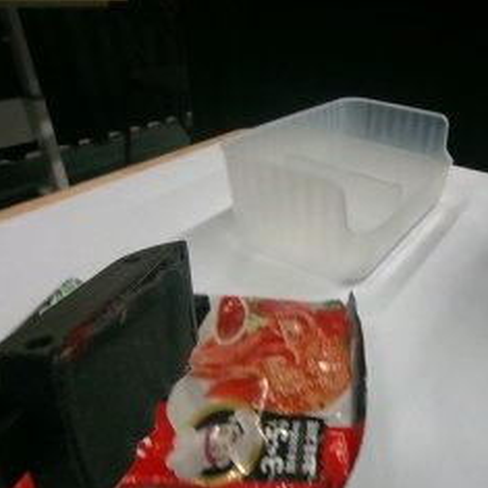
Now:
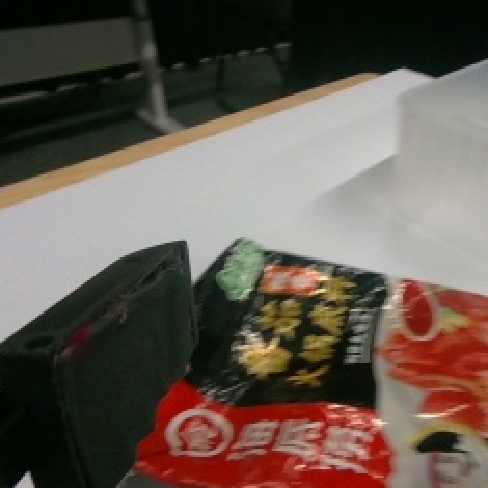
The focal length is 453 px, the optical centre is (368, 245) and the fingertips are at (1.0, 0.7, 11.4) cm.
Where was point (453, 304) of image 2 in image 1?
[260, 309]
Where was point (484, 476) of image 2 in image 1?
[249, 439]
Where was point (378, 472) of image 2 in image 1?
[160, 452]
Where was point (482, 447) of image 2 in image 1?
[251, 416]
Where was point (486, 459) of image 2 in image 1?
[252, 425]
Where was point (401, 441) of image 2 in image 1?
[183, 423]
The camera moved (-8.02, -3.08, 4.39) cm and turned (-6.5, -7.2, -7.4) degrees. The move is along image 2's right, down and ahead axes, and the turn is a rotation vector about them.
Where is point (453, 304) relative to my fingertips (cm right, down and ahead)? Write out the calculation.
Match in image 1: (260, 309)
Lens distortion: small
With the camera's turn undone = (260, 309) rotated by (6.5, 7.2, 7.4) degrees = (315, 246)
Parallax in x = 315 − 453 = -138 px
Pixels from centre = 315 − 368 = -53 px
Depth = (focal length × move right − pixels from centre × move ahead) / parallax = (453 × (-8.02) − (-53) × 4.39) / (-138) = (-3633.06 − (-232.67)) / (-138) = -3400.39 / (-138) = 24.6 cm
Right of the camera = (x − centre x) × depth / focal length = (453 − 368) × 24.6 / 453 = 4.6 cm
Down from the camera = (y − centre y) × depth / focal length = (304 − 245) × 24.6 / 453 = 3.2 cm
Offset = (right, down, depth) − fingertips = (4.6, 3.2, 24.6) − (1.0, 0.7, 11.4) = (3.6, 2.5, 13.2) cm
Between the fingers? no
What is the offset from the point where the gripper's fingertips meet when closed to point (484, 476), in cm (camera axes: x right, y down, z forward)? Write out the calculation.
Match in image 1: (249, 439)
Lens distortion: small
With the camera's turn undone = (249, 439) rotated by (6.5, 7.2, 7.4) degrees = (292, 365)
Parallax in x = 292 − 484 = -192 px
Pixels from centre = 292 − 368 = -76 px
Depth = (focal length × move right − pixels from centre × move ahead) / parallax = (453 × (-8.02) − (-76) × 4.39) / (-192) = (-3633.06 − (-333.64)) / (-192) = -3299.42 / (-192) = 17.2 cm
Right of the camera ≈ 4.5 cm
Down from the camera ≈ 8.9 cm
Offset = (right, down, depth) − fingertips = (4.5, 8.9, 17.2) − (1.0, 0.7, 11.4) = (3.5, 8.2, 5.8) cm
Between the fingers? no
